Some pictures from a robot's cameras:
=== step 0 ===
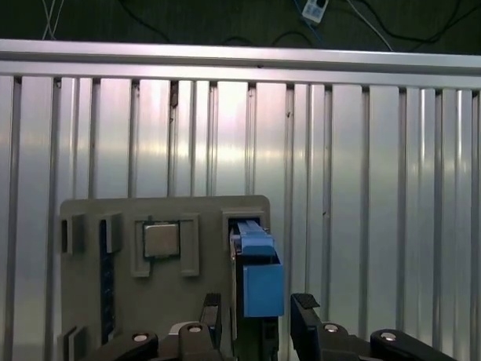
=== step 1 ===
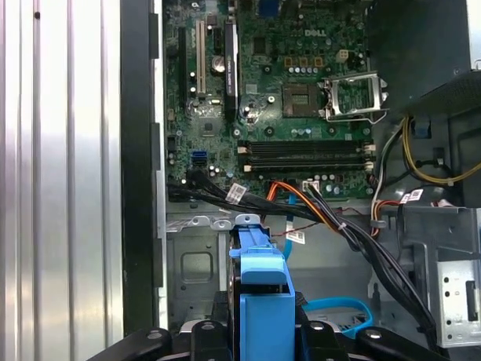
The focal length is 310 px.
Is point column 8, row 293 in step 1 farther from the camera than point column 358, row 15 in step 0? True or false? False.
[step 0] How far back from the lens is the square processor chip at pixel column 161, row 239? ~29.5 cm.
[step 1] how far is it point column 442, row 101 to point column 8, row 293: ~51.6 cm.
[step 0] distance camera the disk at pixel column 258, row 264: ~15.7 cm.
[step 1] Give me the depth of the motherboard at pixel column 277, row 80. ~37.3 cm.
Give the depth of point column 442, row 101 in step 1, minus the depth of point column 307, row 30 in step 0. -87.2 cm.
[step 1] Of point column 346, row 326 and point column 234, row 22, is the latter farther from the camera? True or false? False.
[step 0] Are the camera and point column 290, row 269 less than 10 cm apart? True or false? False.
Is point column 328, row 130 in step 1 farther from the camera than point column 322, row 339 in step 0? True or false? True.
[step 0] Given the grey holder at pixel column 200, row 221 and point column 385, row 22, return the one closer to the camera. The grey holder at pixel column 200, row 221.
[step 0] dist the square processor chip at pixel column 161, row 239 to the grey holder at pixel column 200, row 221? ~4.0 cm.
